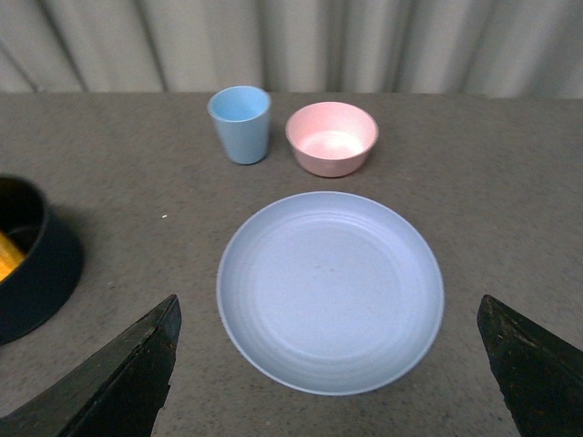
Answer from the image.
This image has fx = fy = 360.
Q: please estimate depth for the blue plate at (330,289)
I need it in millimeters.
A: 376
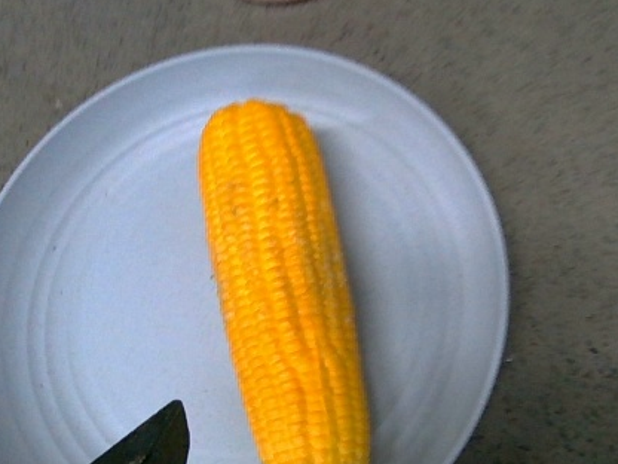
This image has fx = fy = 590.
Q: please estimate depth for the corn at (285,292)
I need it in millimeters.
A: 208
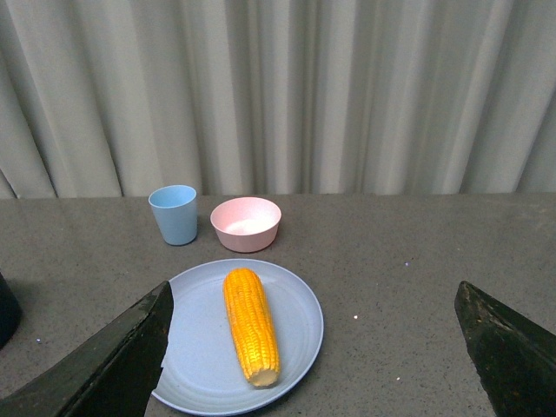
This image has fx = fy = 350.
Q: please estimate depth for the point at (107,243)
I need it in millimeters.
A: 597
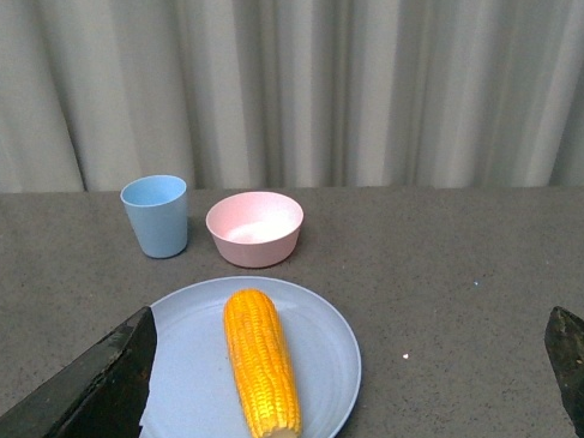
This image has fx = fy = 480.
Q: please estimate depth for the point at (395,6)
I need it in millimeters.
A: 620
